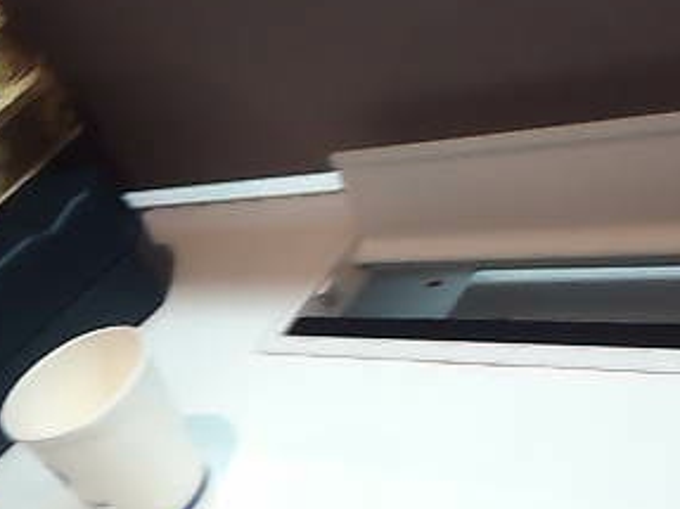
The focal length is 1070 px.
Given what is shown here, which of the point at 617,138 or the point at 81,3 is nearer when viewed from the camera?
the point at 617,138

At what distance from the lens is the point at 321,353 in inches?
22.16

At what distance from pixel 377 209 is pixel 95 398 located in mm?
212

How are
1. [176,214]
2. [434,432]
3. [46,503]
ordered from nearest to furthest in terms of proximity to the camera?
[434,432] → [46,503] → [176,214]

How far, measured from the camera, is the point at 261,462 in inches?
19.91

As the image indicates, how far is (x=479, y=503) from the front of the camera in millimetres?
425

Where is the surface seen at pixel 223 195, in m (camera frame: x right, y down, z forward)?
(-0.083, -0.042, 0.774)

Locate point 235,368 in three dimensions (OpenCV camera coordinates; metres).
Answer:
(-0.057, 0.062, 0.587)

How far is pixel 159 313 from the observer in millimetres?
681

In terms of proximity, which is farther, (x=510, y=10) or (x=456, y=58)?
(x=456, y=58)

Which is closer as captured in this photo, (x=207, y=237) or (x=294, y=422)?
(x=294, y=422)

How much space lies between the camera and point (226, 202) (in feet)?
2.552

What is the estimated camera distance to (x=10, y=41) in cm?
68.5

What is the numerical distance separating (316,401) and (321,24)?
0.703 feet

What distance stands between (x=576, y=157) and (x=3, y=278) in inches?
12.58

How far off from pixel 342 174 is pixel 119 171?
0.241m

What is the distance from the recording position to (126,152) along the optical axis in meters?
0.782

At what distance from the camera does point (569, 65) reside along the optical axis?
1.801 feet

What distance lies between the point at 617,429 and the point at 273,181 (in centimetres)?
36.4

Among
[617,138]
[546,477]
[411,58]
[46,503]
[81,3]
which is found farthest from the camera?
[81,3]

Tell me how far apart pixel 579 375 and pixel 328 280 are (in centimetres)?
19.8

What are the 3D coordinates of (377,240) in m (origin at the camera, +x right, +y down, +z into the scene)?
(0.022, -0.008, 0.638)

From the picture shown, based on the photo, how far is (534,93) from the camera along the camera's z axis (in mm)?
570
